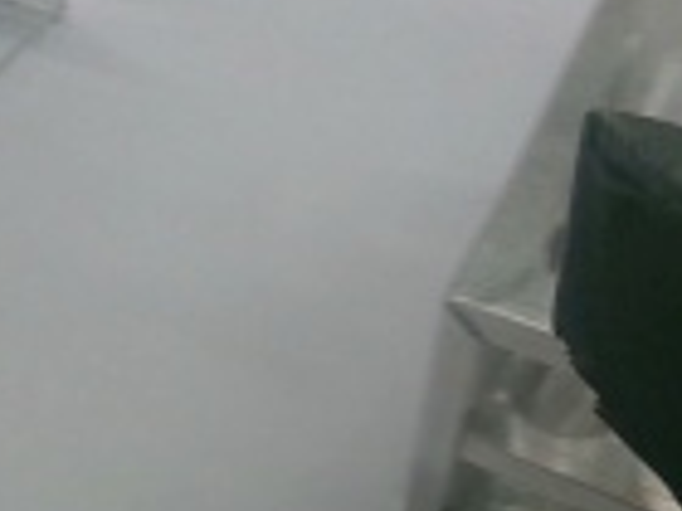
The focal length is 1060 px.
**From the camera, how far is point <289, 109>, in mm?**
277mm

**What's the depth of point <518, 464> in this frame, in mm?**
166mm

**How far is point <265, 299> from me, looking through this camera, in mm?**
236mm

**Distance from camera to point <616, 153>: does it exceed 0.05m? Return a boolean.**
True

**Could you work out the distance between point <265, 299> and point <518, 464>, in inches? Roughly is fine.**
3in

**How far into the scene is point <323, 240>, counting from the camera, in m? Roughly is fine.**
0.25m

